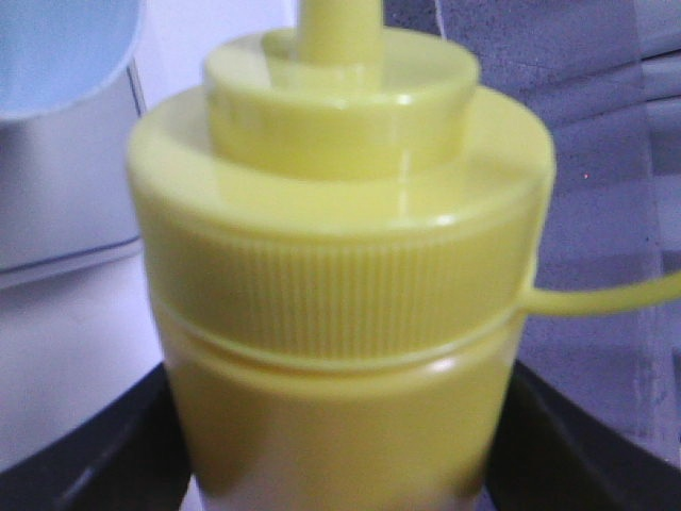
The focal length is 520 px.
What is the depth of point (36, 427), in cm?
20.8
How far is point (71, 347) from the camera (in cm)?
22.1
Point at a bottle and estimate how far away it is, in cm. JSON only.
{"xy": [342, 199], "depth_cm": 5.6}
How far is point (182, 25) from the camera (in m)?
0.274
